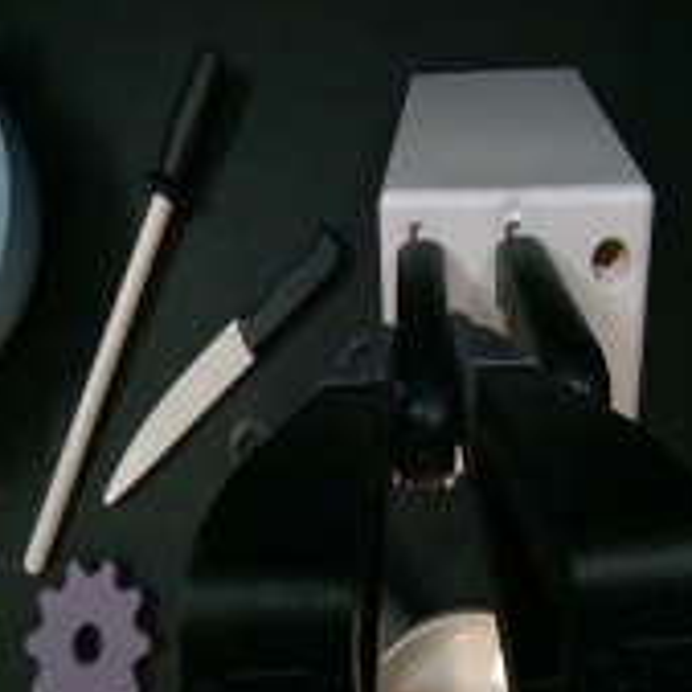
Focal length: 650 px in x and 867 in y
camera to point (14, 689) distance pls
12.1in
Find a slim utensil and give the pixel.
(124, 313)
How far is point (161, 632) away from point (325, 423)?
9.1in
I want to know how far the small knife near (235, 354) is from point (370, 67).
4.8in
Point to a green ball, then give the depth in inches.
Not in view
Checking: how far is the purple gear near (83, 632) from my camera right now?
11.9in
